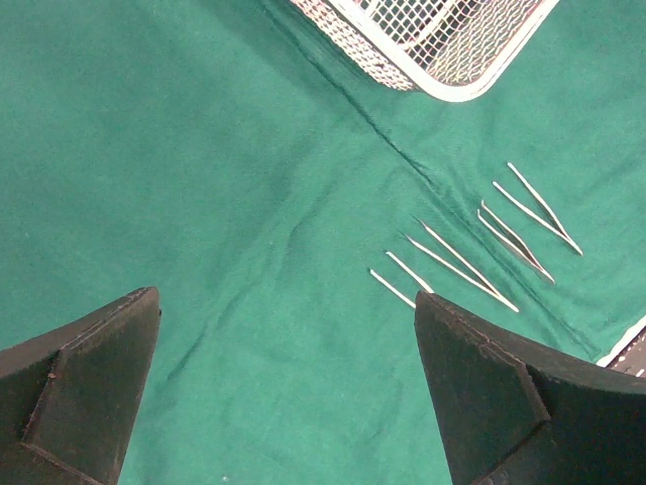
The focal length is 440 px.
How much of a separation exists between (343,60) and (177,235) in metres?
0.141

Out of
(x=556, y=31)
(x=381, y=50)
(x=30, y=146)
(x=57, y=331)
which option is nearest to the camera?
(x=57, y=331)

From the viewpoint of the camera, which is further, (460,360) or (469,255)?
(469,255)

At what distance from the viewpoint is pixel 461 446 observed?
11.1 cm

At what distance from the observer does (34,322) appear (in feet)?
0.814

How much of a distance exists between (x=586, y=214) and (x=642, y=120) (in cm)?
7.3

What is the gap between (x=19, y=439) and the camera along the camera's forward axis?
7.0cm

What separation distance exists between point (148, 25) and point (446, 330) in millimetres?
210

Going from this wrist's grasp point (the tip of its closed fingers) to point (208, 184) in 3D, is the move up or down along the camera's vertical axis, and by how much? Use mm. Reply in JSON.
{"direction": "up", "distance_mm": 53}

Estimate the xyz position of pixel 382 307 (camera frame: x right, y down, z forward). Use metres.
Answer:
(0.041, 0.046, 0.310)

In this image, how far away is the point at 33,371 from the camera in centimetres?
7.5

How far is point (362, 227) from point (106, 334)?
0.664 ft

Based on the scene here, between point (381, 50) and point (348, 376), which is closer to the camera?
point (381, 50)

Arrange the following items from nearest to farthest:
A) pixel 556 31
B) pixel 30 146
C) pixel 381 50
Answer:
pixel 381 50, pixel 30 146, pixel 556 31

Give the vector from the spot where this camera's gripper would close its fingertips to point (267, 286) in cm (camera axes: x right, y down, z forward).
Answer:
(-2.3, 1.0, 13.3)

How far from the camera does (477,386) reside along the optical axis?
4.00 inches

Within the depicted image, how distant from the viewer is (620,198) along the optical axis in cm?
33.5

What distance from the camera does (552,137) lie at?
0.305m

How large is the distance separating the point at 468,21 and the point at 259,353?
24.1 centimetres

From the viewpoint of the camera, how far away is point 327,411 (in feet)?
1.063

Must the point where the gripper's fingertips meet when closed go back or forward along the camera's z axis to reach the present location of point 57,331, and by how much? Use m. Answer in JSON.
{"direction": "back", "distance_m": 0.051}

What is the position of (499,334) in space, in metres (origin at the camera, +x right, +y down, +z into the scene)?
(0.040, 0.021, 0.102)

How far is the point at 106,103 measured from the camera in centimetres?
22.6

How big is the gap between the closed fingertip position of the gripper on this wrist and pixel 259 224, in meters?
0.126

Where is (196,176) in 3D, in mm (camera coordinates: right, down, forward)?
(-74, -38, 250)

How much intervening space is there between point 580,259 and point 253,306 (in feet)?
0.816
